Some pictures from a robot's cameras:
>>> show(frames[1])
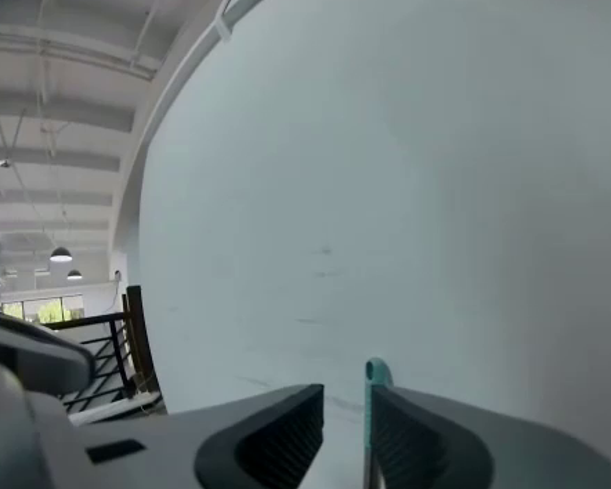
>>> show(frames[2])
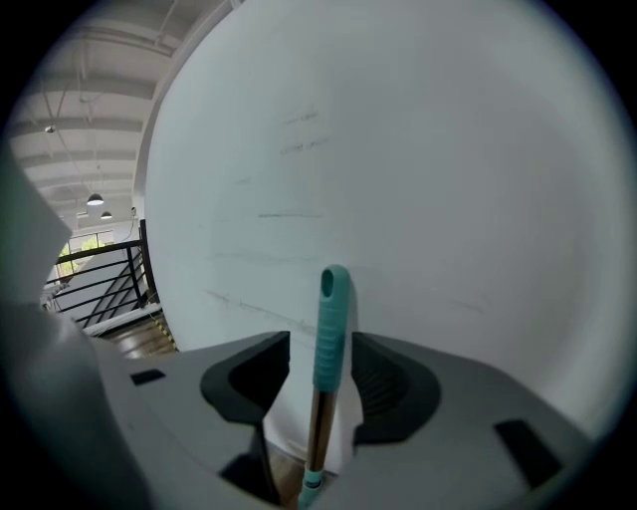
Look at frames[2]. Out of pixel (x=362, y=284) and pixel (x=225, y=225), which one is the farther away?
Pixel (x=225, y=225), it's more distant.
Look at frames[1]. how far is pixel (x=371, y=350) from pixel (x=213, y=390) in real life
Straight line: 49.2 cm.
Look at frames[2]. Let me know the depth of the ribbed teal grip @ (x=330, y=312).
Maybe 11.1 cm.
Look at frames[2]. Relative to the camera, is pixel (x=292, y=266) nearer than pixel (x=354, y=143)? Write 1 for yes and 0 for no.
0
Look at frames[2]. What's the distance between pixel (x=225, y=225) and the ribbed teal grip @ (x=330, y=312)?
Approximately 17.5 cm.
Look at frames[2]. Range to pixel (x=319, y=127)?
Maybe 10.6 cm.
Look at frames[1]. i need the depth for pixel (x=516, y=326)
Maybe 11.3 cm.
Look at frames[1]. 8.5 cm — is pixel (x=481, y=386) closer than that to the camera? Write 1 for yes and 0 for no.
0
